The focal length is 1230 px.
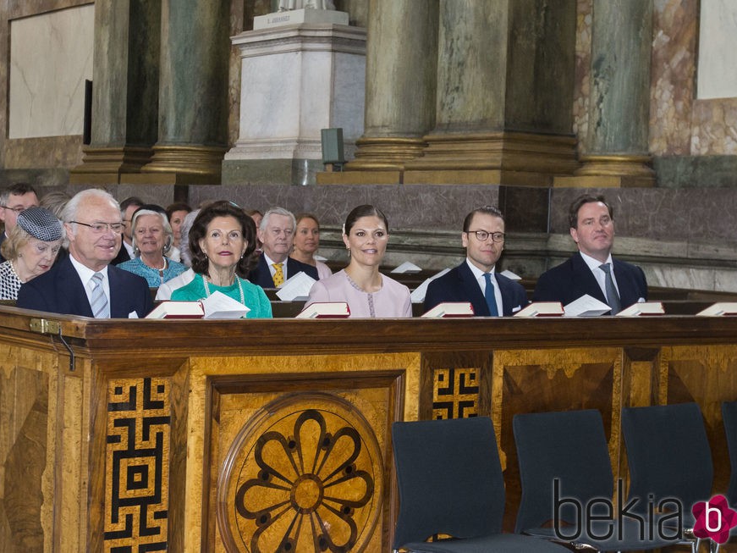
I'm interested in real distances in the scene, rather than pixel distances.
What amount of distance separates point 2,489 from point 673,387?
2.82 meters

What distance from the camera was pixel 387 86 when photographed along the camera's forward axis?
453 inches

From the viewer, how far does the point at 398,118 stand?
453 inches

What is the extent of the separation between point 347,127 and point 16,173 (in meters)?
8.08

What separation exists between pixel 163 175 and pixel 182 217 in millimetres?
4096

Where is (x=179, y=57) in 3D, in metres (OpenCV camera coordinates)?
(-2.15, -2.50, 14.06)

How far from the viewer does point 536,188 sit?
32.7ft

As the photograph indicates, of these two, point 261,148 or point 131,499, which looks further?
point 261,148

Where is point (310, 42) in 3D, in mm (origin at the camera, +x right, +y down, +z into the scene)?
(-592, -2402, 12691)

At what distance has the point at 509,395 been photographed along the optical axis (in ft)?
16.1

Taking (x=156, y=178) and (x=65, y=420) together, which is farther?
(x=156, y=178)

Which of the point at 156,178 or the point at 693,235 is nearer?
the point at 693,235

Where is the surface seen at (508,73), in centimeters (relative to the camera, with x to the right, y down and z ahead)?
(115, -167, 1013)

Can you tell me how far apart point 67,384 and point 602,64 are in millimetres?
7428

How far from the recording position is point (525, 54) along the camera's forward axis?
1031 cm

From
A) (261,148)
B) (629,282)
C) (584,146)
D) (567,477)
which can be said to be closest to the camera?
(567,477)

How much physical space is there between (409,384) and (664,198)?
516 centimetres

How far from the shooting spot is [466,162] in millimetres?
10209

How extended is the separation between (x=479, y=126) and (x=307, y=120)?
9.63ft

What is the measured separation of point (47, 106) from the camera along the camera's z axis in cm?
1867

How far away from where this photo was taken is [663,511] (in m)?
5.03

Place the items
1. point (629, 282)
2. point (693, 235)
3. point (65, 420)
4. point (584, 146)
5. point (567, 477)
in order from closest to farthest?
point (65, 420), point (567, 477), point (629, 282), point (693, 235), point (584, 146)

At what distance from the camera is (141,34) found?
49.8ft
